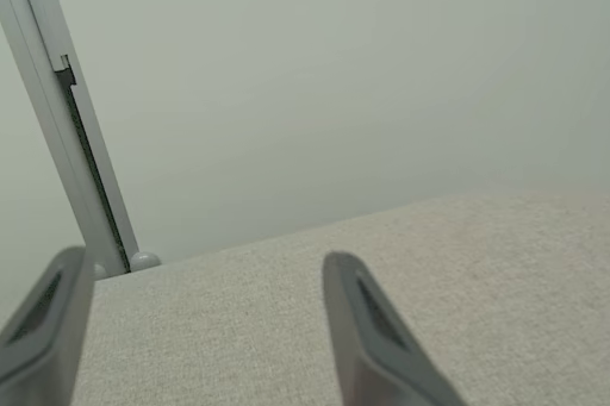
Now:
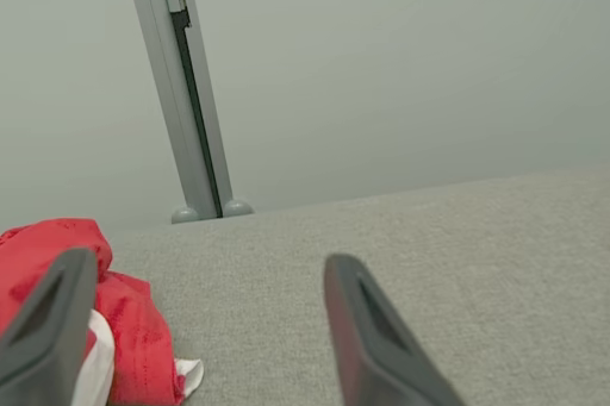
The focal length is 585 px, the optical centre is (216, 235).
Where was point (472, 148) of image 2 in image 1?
[363, 181]
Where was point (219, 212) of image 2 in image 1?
[126, 266]
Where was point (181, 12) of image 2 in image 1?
[65, 71]
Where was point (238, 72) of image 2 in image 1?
[128, 126]
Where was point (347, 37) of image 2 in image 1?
[230, 85]
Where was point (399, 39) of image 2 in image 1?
[281, 84]
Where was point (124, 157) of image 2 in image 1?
[20, 220]
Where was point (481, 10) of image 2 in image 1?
[354, 51]
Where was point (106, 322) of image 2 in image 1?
out of view
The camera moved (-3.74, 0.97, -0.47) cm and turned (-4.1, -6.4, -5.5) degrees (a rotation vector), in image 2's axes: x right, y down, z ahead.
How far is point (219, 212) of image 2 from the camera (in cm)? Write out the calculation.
Same point in image 1: (126, 266)
Lens distortion: small
Corrected for the turn = (126, 266) rotated by (4.1, 6.4, 5.5) degrees = (191, 218)
Disparity in x = 191 - 219 = -28 px
Pixels from centre = 191 - 216 = -25 px
Depth = (focal length * move right - pixels from centre * move ahead) / disparity = (585 * (-3.74) - (-25) * (-0.47)) / (-28) = (-2187.9 - 11.75) / (-28) = -2199.65 / (-28) = 78.6 cm
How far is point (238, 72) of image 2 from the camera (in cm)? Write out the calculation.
Same point in image 1: (128, 126)
Lens distortion: small
Corrected for the turn = (128, 126) rotated by (4.1, 6.4, 5.5) degrees = (206, 78)
Disparity in x = 206 - 238 = -32 px
Pixels from centre = 206 - 216 = -10 px
Depth = (focal length * move right - pixels from centre * move ahead) / disparity = (585 * (-3.74) - (-10) * (-0.47)) / (-32) = (-2187.9 - 4.7) / (-32) = -2192.6 / (-32) = 68.5 cm
